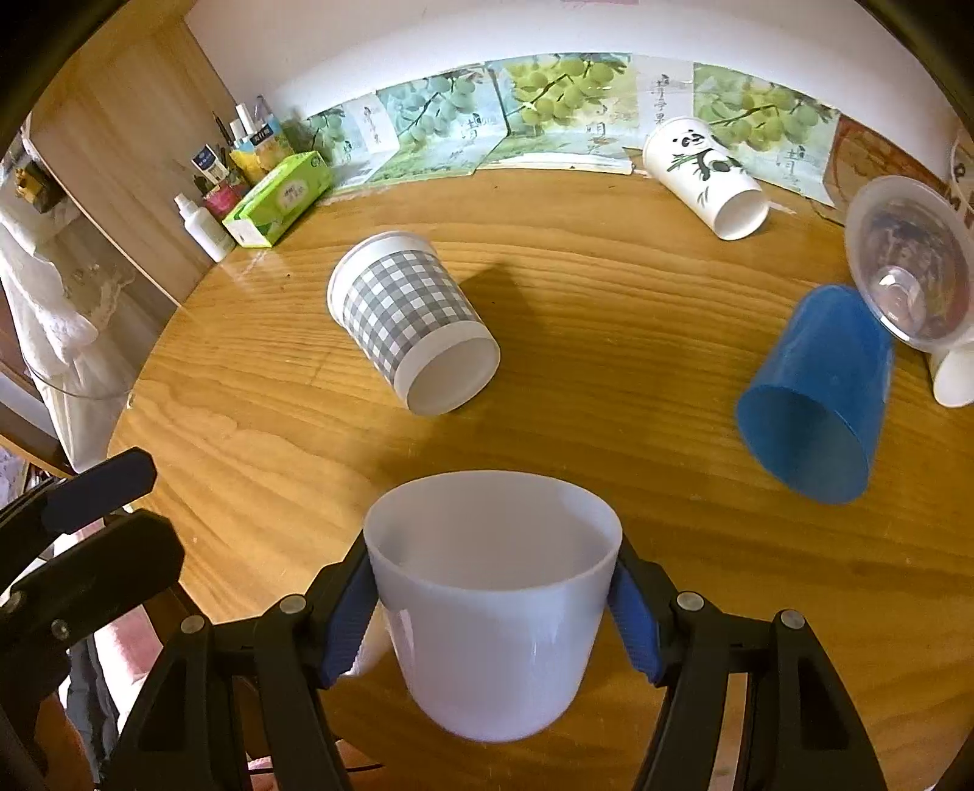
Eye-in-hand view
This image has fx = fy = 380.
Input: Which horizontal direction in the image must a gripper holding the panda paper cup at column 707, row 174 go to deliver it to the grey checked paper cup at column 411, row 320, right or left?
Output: left
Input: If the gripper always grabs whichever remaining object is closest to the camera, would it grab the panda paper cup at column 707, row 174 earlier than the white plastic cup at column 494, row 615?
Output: no
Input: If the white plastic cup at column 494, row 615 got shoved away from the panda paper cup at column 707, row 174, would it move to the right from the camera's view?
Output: no
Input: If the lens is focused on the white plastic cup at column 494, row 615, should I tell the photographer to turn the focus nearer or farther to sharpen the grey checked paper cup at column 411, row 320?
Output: farther
